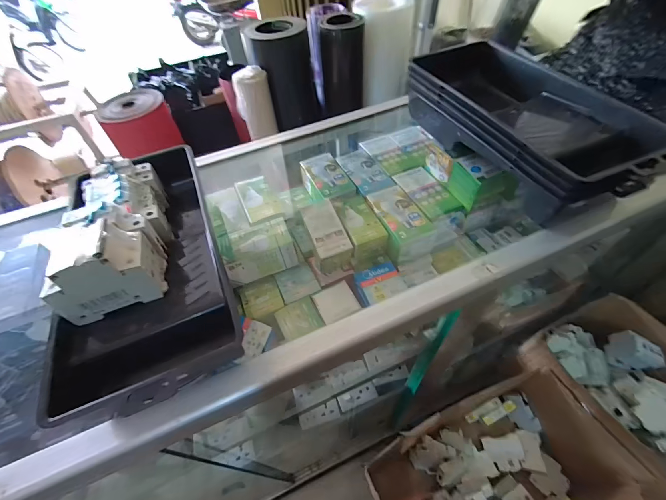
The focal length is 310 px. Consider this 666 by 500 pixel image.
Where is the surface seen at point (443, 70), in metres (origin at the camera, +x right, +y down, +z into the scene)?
(0.202, -0.331, 0.579)

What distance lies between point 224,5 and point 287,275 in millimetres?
1482

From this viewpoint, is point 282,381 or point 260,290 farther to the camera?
point 260,290

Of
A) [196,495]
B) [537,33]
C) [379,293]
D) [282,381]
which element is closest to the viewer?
[282,381]

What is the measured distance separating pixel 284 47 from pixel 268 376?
1238 mm

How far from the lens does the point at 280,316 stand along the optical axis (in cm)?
45.9

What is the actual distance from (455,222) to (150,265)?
450 millimetres

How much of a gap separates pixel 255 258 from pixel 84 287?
0.739 feet

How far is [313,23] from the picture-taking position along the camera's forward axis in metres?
1.245

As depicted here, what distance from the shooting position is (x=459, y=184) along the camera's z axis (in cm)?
48.9

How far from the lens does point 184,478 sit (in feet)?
3.547

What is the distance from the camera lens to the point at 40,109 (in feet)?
3.943

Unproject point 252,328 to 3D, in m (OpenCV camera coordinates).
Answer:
(-0.114, 0.111, 0.435)

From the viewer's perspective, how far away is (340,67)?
1.220m

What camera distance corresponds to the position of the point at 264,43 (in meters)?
1.123

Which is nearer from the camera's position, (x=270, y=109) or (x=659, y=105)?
(x=659, y=105)

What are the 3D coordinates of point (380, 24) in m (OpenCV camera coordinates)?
(0.185, -0.878, 1.221)

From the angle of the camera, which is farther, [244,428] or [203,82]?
[203,82]

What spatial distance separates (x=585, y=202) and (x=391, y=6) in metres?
1.262

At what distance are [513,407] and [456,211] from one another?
55.0cm

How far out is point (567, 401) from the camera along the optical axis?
2.138ft

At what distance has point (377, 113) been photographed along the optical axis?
582 mm

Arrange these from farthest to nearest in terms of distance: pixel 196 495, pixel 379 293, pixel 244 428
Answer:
pixel 196 495, pixel 244 428, pixel 379 293
